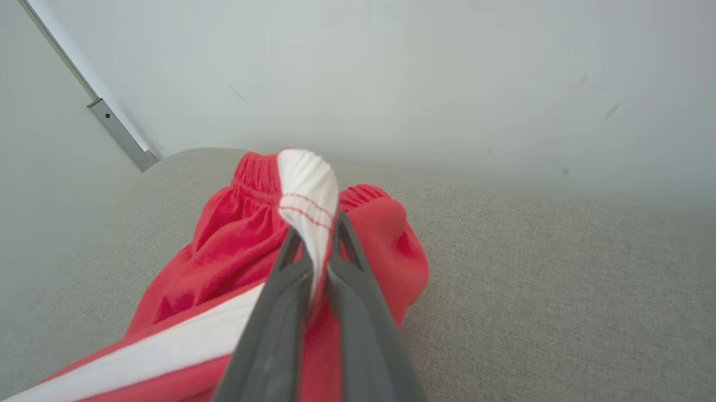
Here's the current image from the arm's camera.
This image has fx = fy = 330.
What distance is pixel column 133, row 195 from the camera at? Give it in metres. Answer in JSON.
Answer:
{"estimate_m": 0.428}
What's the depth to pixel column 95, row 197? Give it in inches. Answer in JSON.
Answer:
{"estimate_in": 32.1}
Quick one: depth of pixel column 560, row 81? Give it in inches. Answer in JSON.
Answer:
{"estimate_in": 13.9}
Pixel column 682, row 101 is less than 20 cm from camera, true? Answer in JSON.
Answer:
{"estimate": false}
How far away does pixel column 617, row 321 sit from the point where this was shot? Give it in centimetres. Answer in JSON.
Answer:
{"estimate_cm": 20.3}
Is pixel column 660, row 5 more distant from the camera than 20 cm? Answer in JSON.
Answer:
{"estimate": true}
